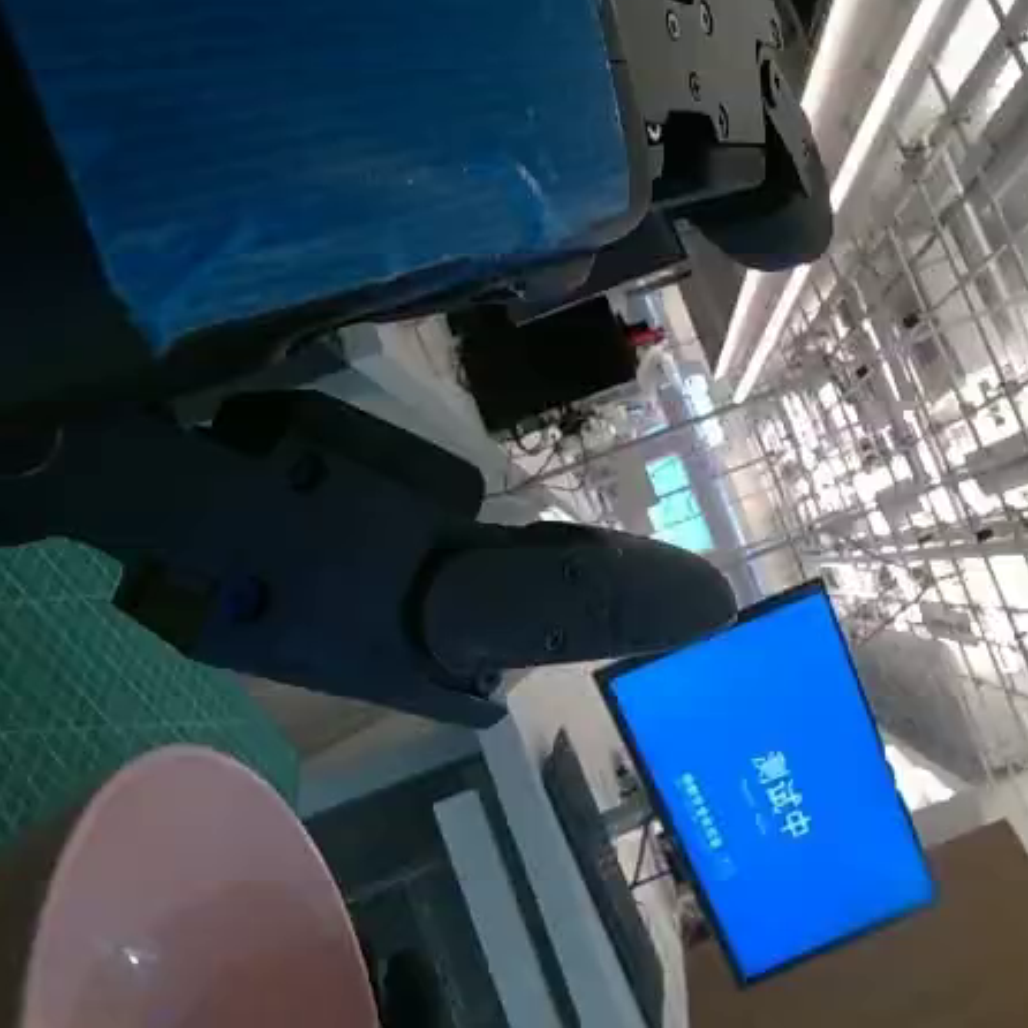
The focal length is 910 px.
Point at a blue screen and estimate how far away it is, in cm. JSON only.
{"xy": [768, 777], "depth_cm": 134.6}
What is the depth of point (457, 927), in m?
1.097
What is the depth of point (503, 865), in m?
1.087
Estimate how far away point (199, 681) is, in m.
0.511
